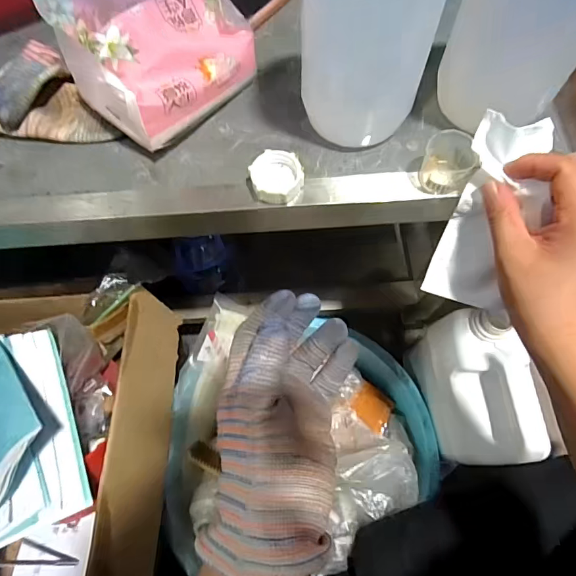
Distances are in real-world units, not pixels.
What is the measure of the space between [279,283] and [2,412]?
1.502ft

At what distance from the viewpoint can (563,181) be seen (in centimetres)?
26.3

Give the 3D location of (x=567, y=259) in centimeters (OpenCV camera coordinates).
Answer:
(17.5, -1.8, 26.3)

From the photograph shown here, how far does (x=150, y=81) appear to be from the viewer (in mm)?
296

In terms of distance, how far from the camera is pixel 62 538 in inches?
19.22

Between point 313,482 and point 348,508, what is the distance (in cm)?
35.6

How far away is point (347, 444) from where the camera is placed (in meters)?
0.558

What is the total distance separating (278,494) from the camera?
22.2 cm

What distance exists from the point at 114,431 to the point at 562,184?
44.3 cm

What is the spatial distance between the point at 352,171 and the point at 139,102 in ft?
0.534

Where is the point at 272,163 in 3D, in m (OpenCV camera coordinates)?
(-0.012, -0.097, 0.327)

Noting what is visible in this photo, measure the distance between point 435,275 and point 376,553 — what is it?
327mm

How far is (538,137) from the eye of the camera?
0.289 m

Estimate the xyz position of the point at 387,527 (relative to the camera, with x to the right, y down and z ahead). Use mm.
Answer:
(112, 270, 475)

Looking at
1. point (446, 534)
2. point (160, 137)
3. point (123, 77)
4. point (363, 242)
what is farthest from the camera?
point (363, 242)

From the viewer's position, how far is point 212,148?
1.187ft

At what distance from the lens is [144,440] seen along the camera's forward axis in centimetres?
46.3

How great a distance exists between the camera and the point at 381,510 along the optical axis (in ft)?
1.646

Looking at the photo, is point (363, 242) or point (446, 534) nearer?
point (446, 534)

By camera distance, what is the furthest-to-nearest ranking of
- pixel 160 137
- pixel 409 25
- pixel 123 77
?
pixel 160 137 → pixel 123 77 → pixel 409 25

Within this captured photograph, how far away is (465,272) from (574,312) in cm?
8.5

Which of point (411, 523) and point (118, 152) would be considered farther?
point (411, 523)

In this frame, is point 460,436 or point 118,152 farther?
point 460,436
